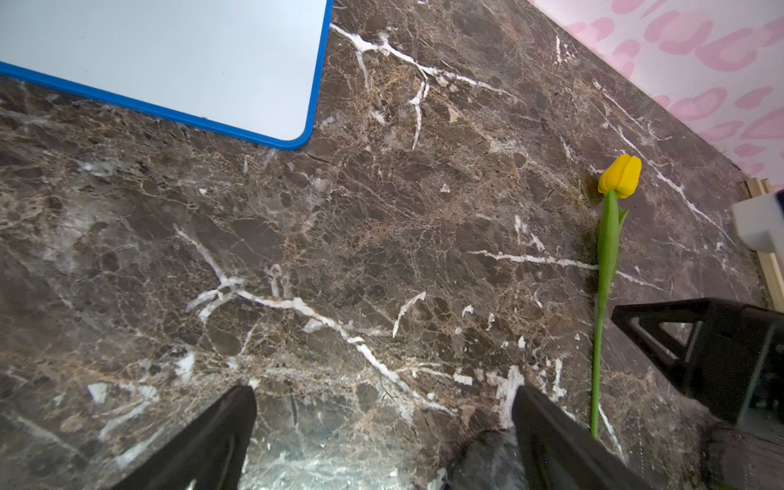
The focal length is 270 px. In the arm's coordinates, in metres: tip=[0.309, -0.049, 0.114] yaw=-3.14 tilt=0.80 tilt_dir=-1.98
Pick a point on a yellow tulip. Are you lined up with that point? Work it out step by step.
Yellow tulip: pixel (622, 176)
Where the gripper would land, going straight down: (325, 360)
Offset right in the picture ≈ 0.299 m
Offset up in the picture ≈ 0.165 m
Picture right, in the arm's axes = (cos(yaw), sin(yaw)) = (cos(-3.14), sin(-3.14)) = (-1.000, -0.002)
Picture up, in the arm's axes = (-sin(yaw), cos(yaw)) = (0.002, -1.000)
Move = offset right × picture right + offset up × picture up = 0.299 × (-1.000, -0.002) + 0.165 × (0.002, -1.000) = (-0.299, -0.166) m
Target = tip + move = (0.309, -0.049) + (-0.299, -0.166) = (0.010, -0.215) m
Distance to move = √((-0.299)² + (-0.166)²) = 0.342 m
Lined up (within 0.02 m)? 0.342 ≥ 0.02, so no
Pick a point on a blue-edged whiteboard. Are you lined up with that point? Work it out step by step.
Blue-edged whiteboard: pixel (216, 65)
Where the gripper would land, going straight down: (325, 360)
Offset right in the picture ≈ -0.089 m
Offset up in the picture ≈ 0.190 m
Picture right, in the arm's axes = (cos(yaw), sin(yaw)) = (cos(-3.14), sin(-3.14)) = (-1.000, -0.002)
Picture up, in the arm's axes = (-sin(yaw), cos(yaw)) = (0.002, -1.000)
Move = offset right × picture right + offset up × picture up = -0.089 × (-1.000, -0.002) + 0.190 × (0.002, -1.000) = (0.089, -0.190) m
Target = tip + move = (0.309, -0.049) + (0.089, -0.190) = (0.398, -0.239) m
Distance to move = √(0.089² + (-0.190)²) = 0.210 m
Lined up (within 0.02 m)? 0.210 ≥ 0.02, so no
